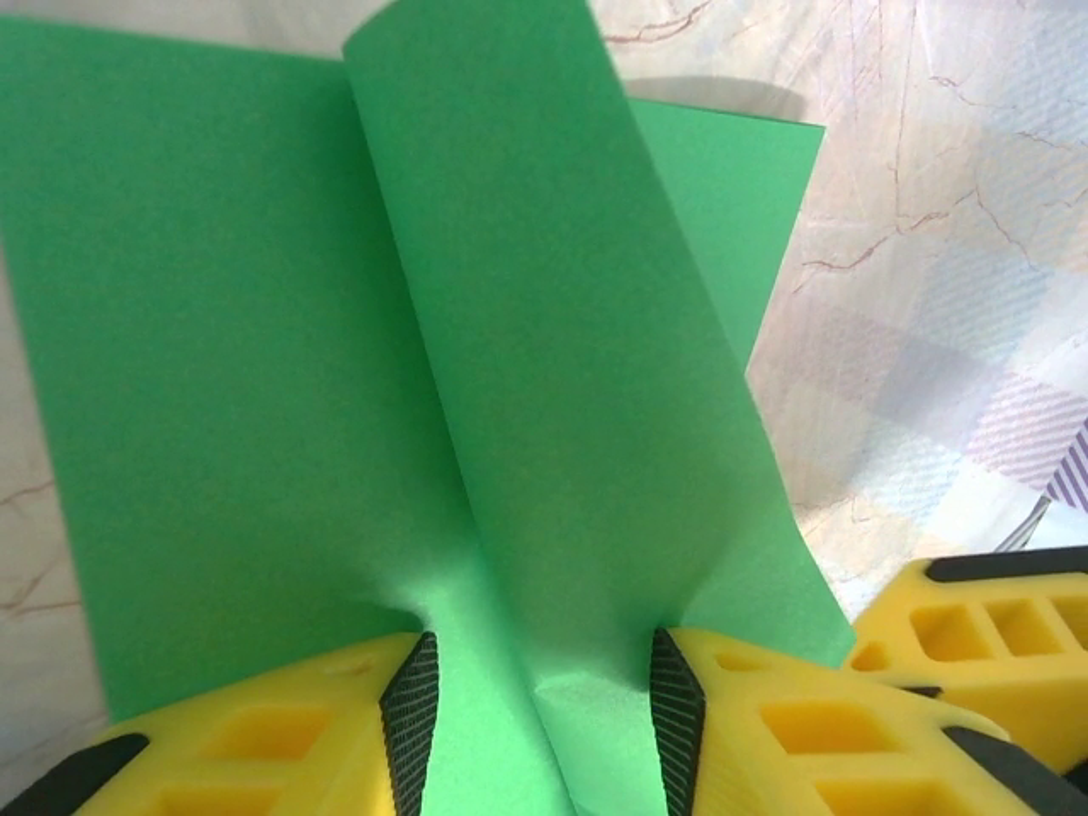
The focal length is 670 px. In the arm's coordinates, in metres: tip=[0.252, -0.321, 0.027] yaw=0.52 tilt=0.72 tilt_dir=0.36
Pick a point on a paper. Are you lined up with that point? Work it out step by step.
Paper: at (247, 407)
Spot straight below the gripper: (540, 662)
Gap right in the picture ≈ -0.026 m
Gap up in the picture ≈ 0.048 m
Picture right, in the arm's axes = (cos(yaw), sin(yaw)) = (cos(0.52), sin(0.52)) = (0.868, 0.497)
Picture up, in the arm's axes = (-sin(yaw), cos(yaw)) = (-0.497, 0.868)
Move = gap right × picture right + gap up × picture up = -0.026 × (0.868, 0.497) + 0.048 × (-0.497, 0.868) = (-0.046, 0.029) m
Target = tip + move = (0.252, -0.321) + (-0.046, 0.029) = (0.206, -0.292) m
Distance to move = √((-0.046)² + 0.029²) = 0.054 m
Lined up (within 0.02 m)? 0.054 ≥ 0.02, so no
